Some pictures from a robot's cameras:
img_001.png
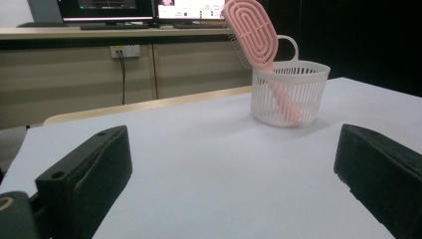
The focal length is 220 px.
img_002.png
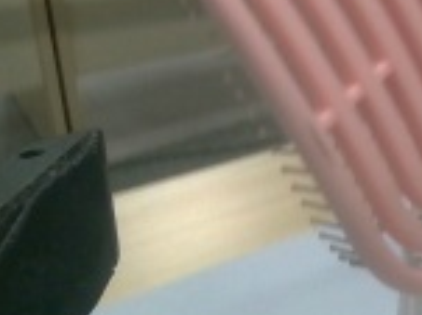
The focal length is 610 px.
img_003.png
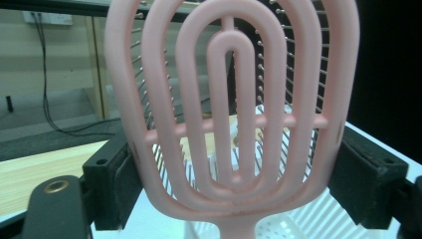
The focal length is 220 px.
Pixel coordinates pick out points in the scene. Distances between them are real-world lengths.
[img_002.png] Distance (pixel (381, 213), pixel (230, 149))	1399 millimeters
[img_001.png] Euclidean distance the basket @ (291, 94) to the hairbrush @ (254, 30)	118 millimeters
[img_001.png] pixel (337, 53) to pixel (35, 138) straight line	1384 millimeters
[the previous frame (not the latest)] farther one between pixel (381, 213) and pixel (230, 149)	Pixel (230, 149)
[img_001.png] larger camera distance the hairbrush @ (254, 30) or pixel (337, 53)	Pixel (337, 53)
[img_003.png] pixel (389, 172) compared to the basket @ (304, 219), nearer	Pixel (389, 172)
